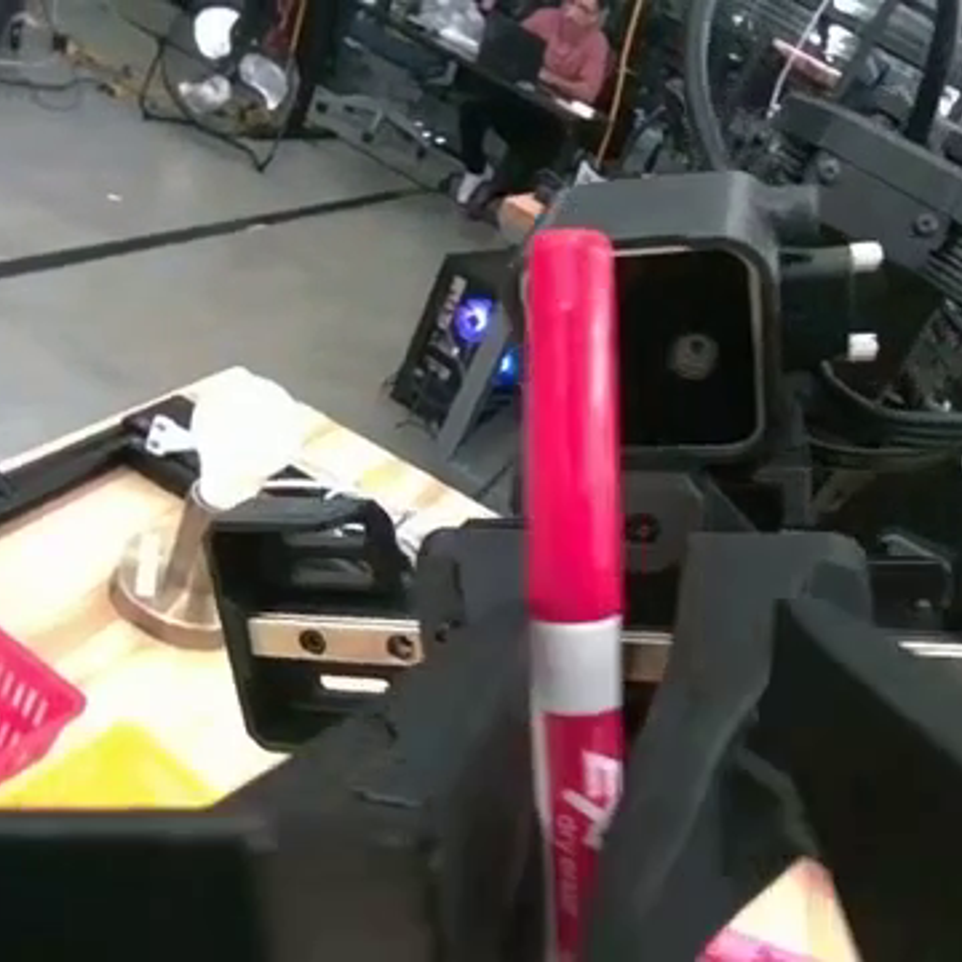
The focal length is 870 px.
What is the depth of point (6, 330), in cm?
215.9
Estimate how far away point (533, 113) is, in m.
4.467
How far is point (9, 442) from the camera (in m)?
1.839
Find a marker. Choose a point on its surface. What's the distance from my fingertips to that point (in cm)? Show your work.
Where the fingertips would meet: pixel (663, 640), depth ≈ 11.0 cm
Marker: pixel (570, 458), depth ≈ 10.1 cm
Forward = object depth - fingertip depth = 10.1 - 11.0 = -0.9 cm
Right of the fingertips ≈ -1.2 cm
Down from the fingertips ≈ -2.3 cm
Distance = sqrt(forward^2 + right^2 + down^2) = sqrt((-0.9)^2 + (-1.2)^2 + (-2.3)^2) = 2.7 cm
